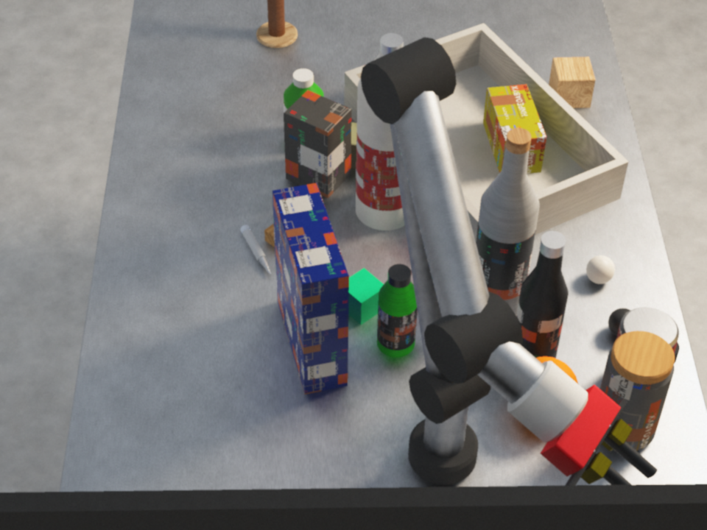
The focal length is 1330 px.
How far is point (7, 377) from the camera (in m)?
2.79
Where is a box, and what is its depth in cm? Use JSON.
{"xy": [311, 288], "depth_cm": 158.1}
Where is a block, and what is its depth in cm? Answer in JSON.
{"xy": [573, 80], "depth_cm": 208.5}
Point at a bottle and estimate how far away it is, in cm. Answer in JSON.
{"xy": [544, 299], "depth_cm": 164.5}
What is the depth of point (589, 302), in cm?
184.4
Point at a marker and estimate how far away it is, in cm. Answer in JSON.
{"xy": [255, 246], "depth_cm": 189.2}
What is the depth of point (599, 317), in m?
1.82
